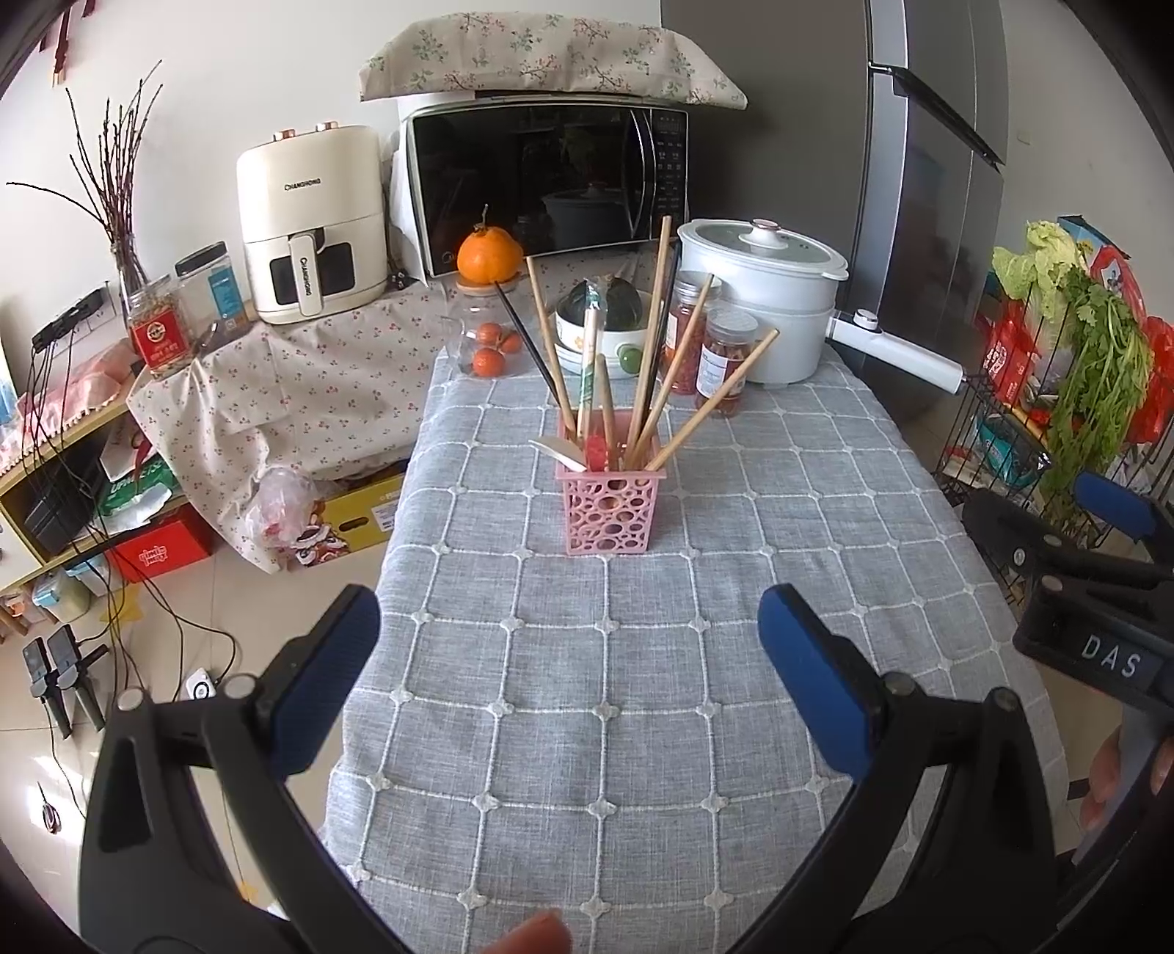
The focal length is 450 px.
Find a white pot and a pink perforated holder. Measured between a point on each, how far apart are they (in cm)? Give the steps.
White pot: pixel (784, 276), depth ≈ 43.3 cm
Pink perforated holder: pixel (609, 508), depth ≈ 33.3 cm
Difference in the image plane ≈ 32.1 cm
Depth difference = 43.3 - 33.3 = 10.0 cm
Total distance = √(difference in the image plane² + depth difference²) = √(32.1² + 10.0²) = 33.6 cm
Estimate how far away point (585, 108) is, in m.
0.50
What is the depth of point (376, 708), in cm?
26.2
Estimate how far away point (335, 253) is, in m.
0.53
